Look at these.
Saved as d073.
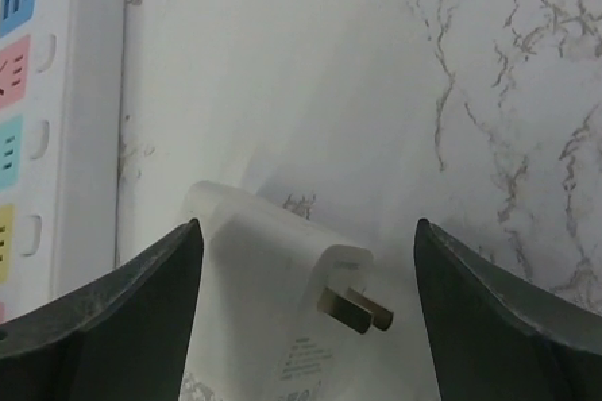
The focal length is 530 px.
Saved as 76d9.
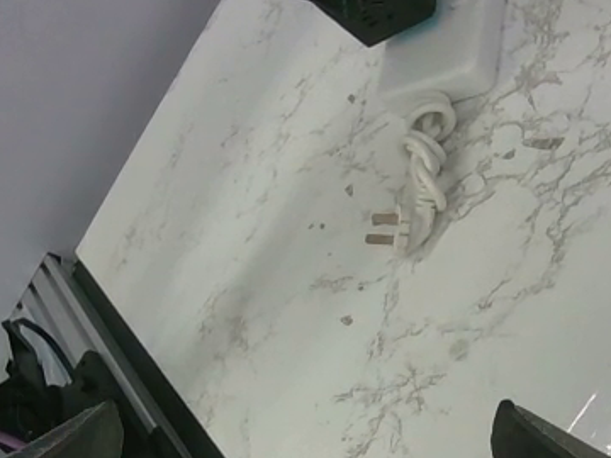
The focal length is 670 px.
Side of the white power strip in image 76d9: right.
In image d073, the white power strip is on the left.
